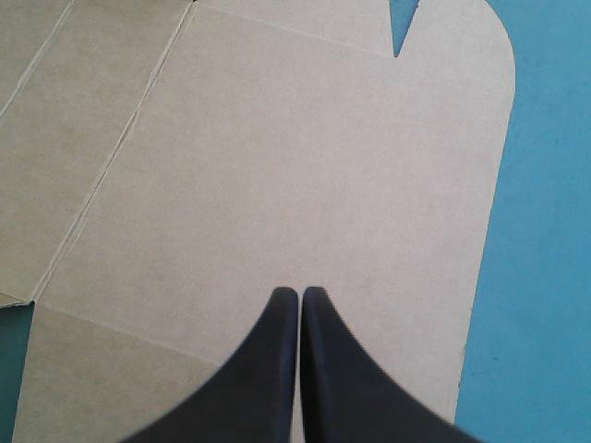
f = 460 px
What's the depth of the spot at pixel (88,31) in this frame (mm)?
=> 383mm
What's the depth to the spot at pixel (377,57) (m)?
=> 0.384m
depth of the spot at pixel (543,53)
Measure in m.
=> 0.390m
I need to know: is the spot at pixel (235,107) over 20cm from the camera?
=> yep
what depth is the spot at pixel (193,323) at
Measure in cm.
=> 30.3cm
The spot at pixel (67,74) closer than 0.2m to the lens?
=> nope
